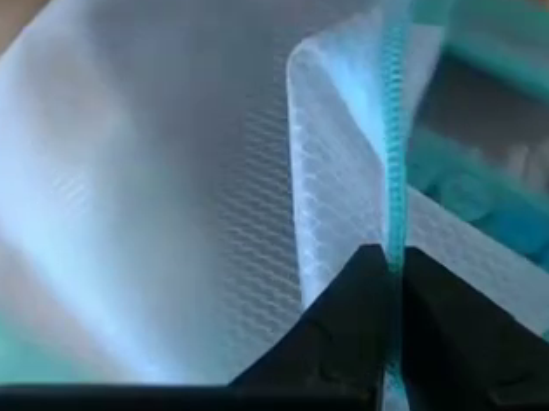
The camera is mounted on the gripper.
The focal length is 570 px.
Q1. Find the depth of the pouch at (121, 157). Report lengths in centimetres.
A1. Approx. 20.8 cm.

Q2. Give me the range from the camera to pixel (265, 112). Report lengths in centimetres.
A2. Approx. 19.7 cm.

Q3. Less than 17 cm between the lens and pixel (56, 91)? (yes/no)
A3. No.

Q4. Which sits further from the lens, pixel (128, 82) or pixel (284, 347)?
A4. Pixel (128, 82).

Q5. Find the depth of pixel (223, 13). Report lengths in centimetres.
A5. Approx. 20.9 cm.

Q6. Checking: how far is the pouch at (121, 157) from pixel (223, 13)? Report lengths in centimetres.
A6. Approx. 6.5 cm.

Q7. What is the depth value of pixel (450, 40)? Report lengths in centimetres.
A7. Approx. 21.7 cm.

